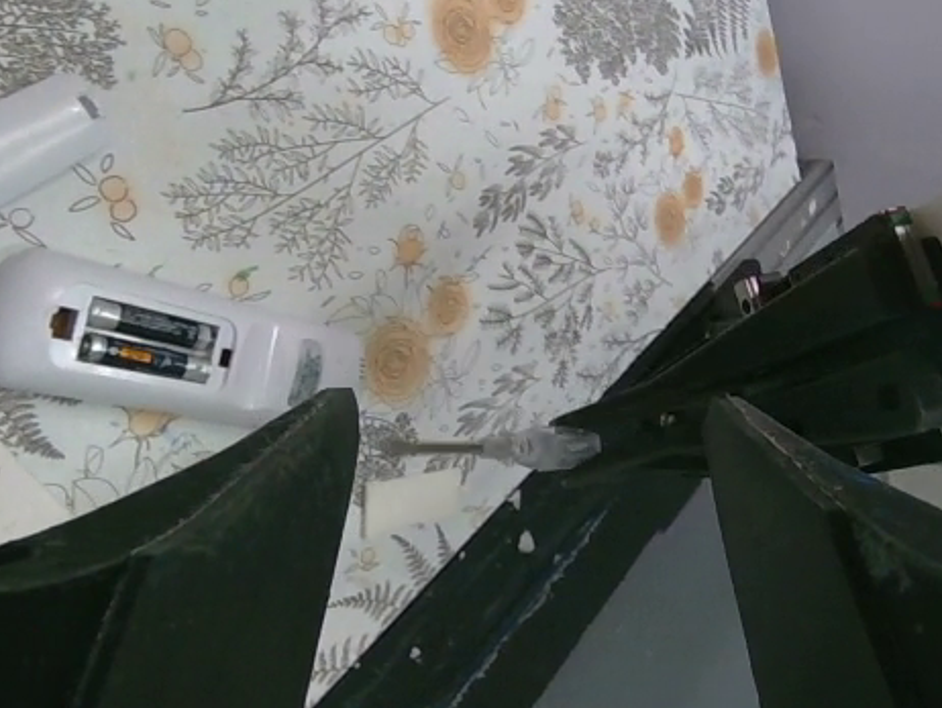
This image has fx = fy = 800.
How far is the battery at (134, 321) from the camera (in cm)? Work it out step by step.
Actual span ≈ 4.2 cm
Endpoints: (88, 310), (213, 340)
Apparent span = √((213 - 88)² + (340 - 310)²) = 129 px
Depth = focal length × actual span / apparent span = 800 × 4.2 / 129 = 26.0 cm
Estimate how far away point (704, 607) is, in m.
0.622
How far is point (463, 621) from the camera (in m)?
0.421
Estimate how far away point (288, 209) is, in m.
0.333
